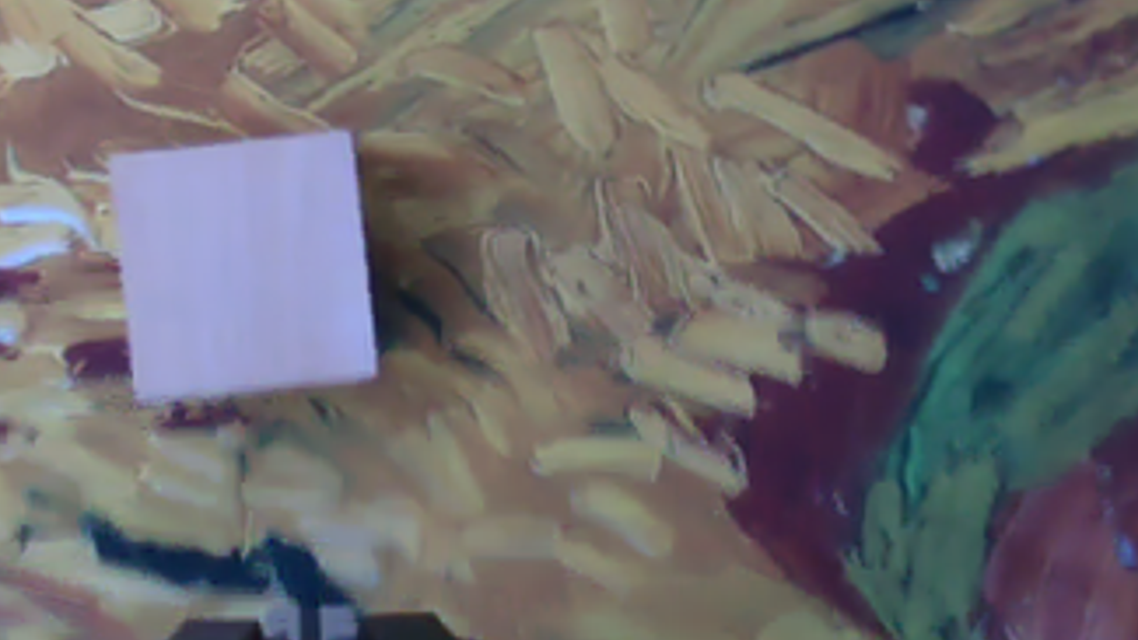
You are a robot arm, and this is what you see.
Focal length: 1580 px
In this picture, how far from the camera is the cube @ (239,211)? 39.8 cm
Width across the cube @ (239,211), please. 6.0 cm
